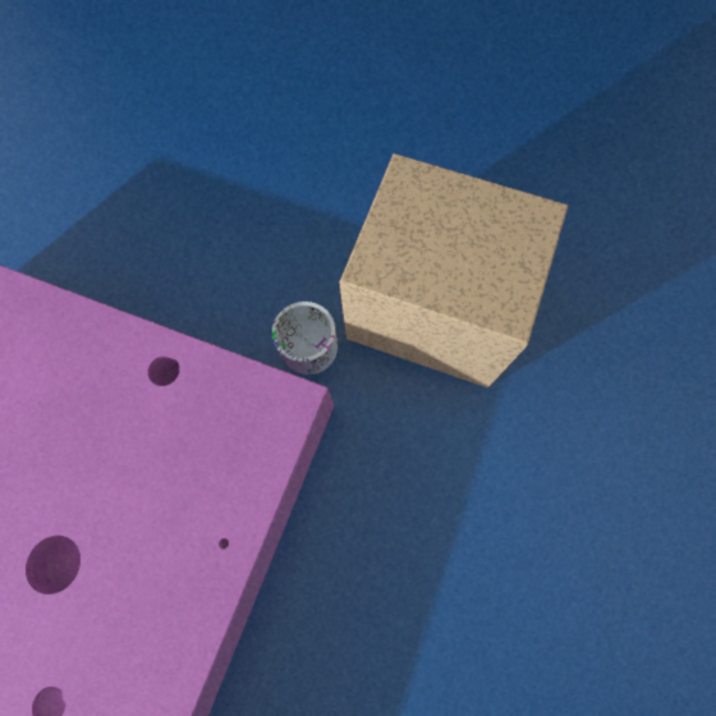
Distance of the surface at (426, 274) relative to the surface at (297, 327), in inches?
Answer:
3.7
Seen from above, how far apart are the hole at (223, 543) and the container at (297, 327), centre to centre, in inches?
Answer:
4.2
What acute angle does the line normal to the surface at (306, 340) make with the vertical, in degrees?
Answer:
0
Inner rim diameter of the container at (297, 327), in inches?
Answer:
1.1
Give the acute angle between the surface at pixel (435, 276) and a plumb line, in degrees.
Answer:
90
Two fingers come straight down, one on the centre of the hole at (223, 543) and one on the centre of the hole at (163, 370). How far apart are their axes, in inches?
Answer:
3.3
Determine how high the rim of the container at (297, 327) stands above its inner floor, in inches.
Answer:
0.8
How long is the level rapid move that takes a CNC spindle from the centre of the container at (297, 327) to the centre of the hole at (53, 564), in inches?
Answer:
5.9
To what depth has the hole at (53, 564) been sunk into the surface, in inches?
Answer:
0.5
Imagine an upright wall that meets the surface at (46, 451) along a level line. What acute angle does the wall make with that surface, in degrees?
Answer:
90
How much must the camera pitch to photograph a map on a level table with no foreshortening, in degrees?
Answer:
17
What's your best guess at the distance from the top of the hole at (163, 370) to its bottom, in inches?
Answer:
0.8
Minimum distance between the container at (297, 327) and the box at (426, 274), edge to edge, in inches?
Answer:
0.2
